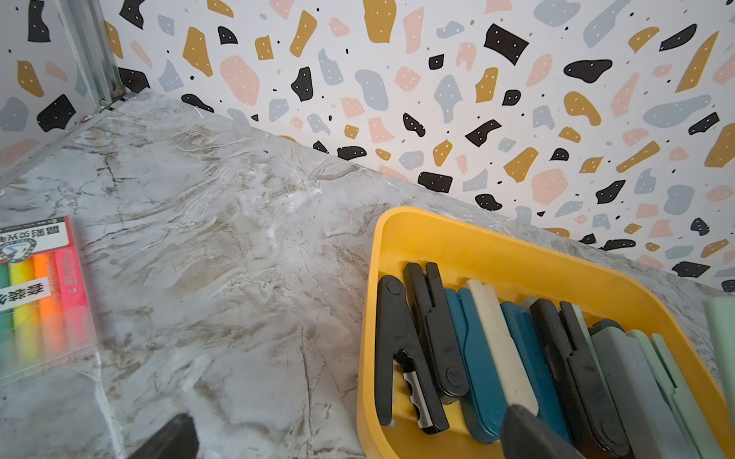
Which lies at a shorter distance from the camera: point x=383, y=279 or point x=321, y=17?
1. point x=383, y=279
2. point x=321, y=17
1
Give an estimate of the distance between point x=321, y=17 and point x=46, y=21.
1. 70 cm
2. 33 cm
2
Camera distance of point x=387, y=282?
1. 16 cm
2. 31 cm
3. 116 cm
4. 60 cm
2
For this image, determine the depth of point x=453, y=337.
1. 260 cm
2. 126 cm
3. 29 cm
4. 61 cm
3
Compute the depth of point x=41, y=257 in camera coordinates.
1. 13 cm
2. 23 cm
2
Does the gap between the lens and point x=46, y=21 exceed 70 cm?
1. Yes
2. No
2
